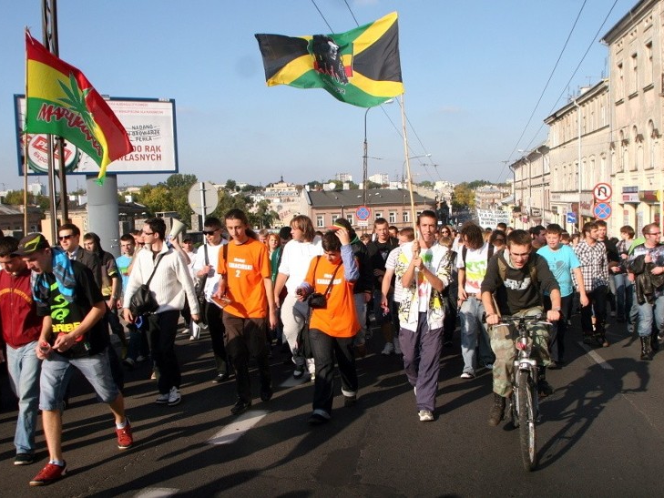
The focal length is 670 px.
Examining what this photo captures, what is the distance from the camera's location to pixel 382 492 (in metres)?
4.55

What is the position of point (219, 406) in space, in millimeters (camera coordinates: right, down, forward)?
(-1160, 1633, 6952)

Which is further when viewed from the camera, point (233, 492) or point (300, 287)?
point (300, 287)

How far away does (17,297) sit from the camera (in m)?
5.45

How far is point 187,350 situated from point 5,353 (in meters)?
4.30

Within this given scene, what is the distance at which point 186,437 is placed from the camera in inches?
233

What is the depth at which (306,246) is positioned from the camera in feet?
25.9

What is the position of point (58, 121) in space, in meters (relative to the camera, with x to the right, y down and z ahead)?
(-3.81, -1.78, 9.40)

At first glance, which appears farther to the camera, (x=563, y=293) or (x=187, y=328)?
(x=187, y=328)

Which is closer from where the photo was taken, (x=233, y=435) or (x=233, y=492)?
(x=233, y=492)

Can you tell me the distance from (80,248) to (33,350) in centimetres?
285

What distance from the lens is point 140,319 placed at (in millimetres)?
7339

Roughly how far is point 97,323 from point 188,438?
137 centimetres

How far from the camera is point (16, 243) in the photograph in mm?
5714

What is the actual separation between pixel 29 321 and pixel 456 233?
1157 cm

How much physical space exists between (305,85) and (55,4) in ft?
17.8

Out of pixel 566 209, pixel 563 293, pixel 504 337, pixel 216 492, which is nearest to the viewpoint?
pixel 216 492

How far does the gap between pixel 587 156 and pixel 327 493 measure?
46.6 meters

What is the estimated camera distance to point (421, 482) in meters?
4.71

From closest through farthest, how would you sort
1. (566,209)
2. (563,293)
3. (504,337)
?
(504,337)
(563,293)
(566,209)

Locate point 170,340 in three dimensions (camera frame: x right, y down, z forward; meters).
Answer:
(-1.66, 0.94, 6.91)

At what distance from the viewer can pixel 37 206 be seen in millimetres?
79062

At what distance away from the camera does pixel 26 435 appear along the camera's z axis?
5345mm
